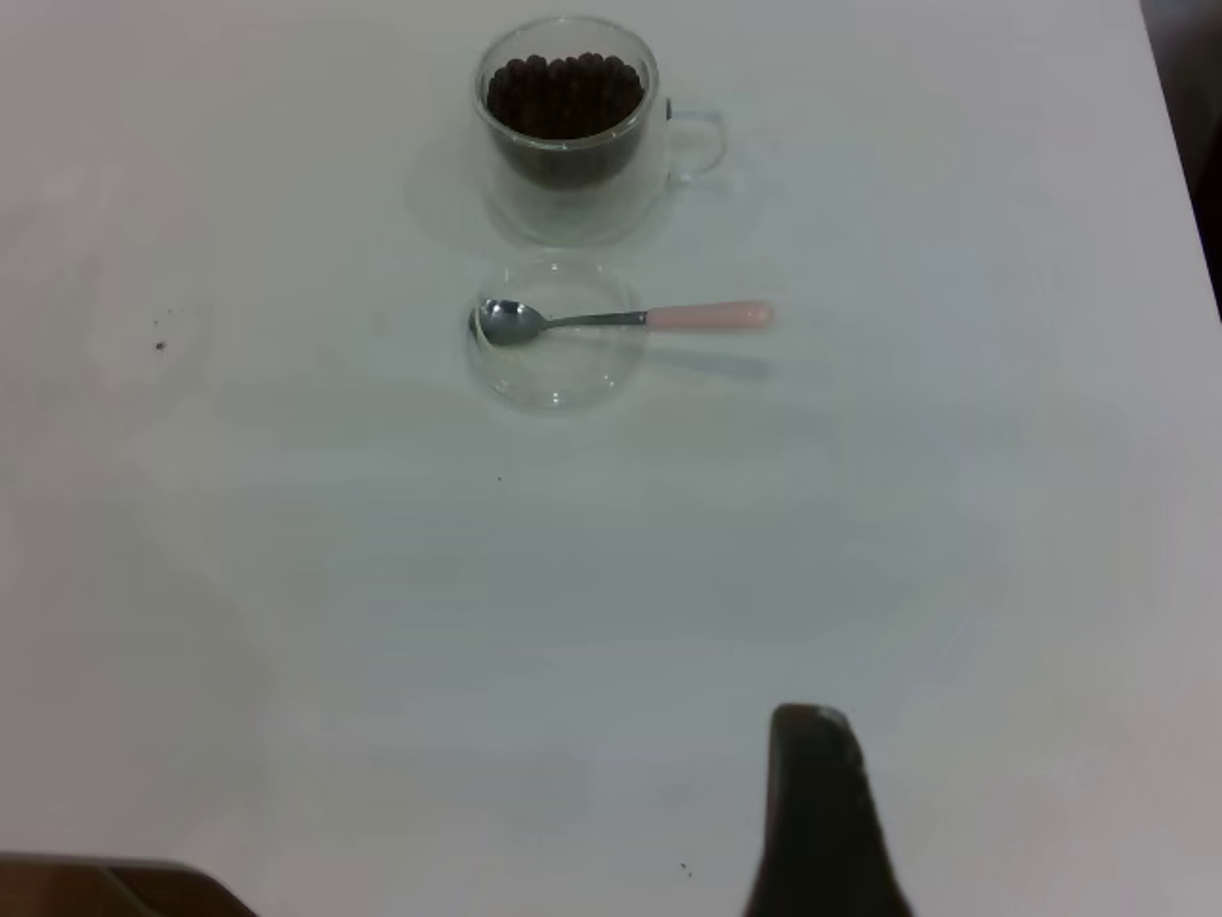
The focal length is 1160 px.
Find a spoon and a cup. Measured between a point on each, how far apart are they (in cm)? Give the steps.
Spoon: pixel (510, 323), depth ~ 56.9 cm
Cup: pixel (566, 191), depth ~ 56.6 cm
Offset in the image plane ~ 6.9 cm
Depth offset = 56.9 - 56.6 = 0.3 cm
Straight-line distance = sqrt(offset in the image plane**2 + depth offset**2) = sqrt(6.9**2 + 0.3**2) = 6.9 cm
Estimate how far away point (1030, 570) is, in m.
0.50
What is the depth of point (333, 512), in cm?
52.2
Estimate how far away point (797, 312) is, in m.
0.57
